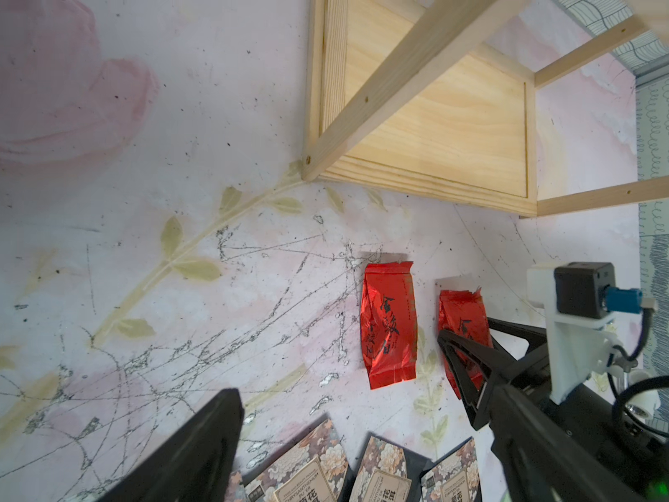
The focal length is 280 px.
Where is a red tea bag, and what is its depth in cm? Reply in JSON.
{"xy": [386, 300], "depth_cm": 25.2}
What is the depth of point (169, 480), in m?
0.063
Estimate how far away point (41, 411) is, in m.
0.160
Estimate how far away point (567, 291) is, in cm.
18.7
